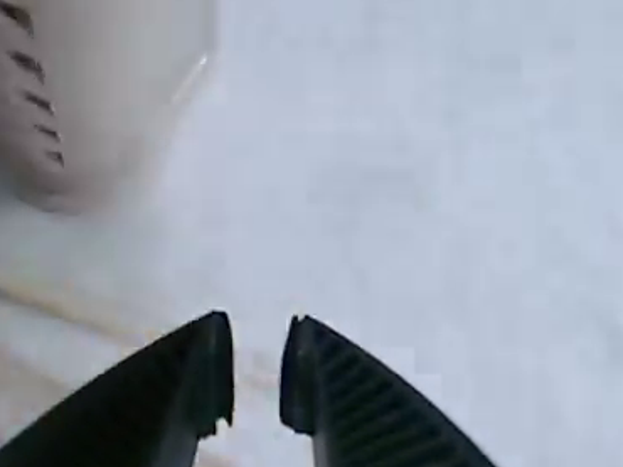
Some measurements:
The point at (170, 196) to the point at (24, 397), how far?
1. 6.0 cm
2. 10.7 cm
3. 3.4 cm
1
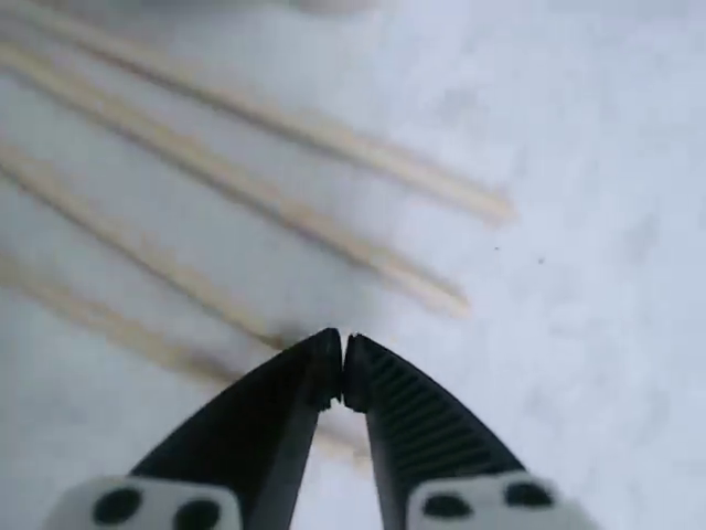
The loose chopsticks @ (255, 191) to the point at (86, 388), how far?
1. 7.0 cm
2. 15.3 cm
1
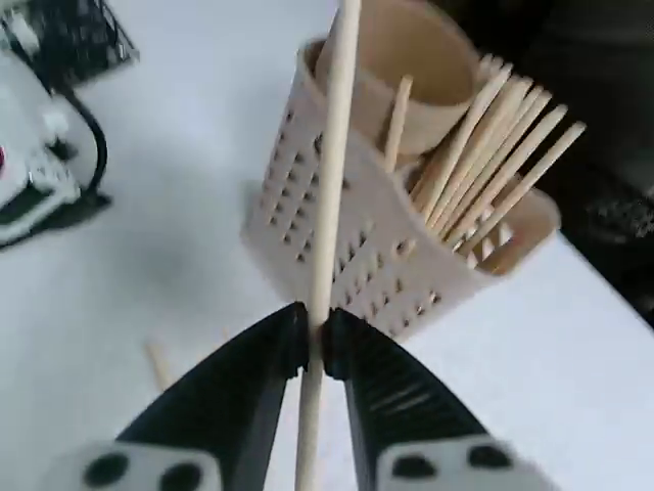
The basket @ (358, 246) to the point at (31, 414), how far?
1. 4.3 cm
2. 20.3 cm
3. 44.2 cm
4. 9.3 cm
2
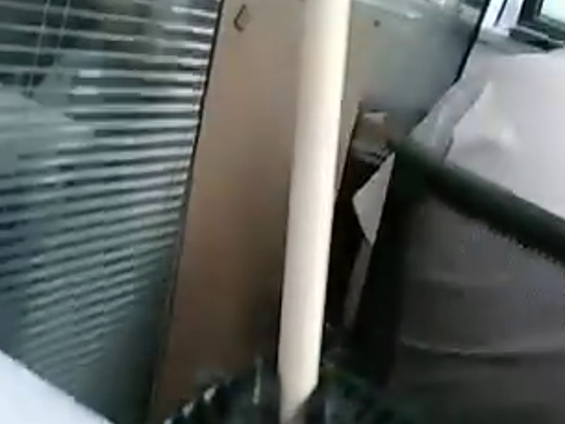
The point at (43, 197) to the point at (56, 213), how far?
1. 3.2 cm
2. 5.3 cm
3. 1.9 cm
1
